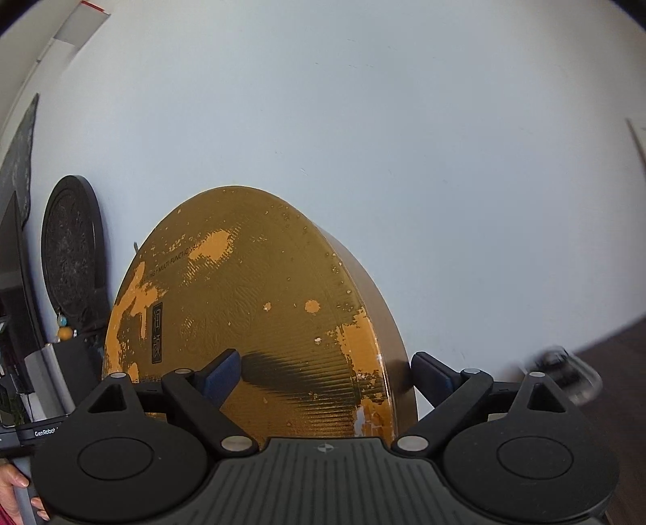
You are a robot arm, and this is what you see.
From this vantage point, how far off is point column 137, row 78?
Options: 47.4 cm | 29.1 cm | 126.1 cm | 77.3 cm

47.4 cm

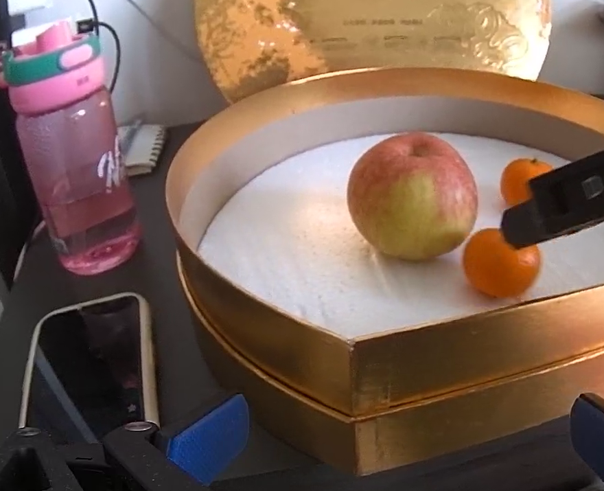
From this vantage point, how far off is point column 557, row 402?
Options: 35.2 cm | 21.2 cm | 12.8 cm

21.2 cm

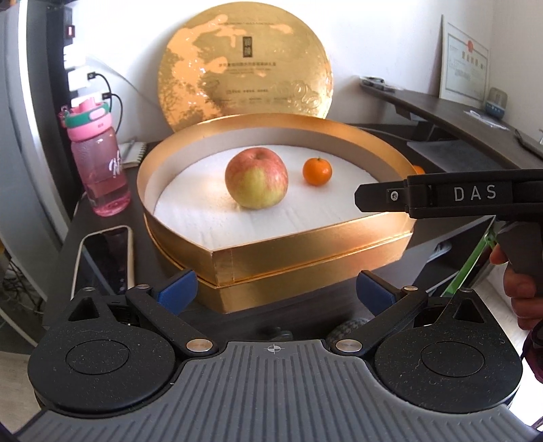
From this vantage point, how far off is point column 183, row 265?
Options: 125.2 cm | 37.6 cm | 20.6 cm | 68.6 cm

20.6 cm

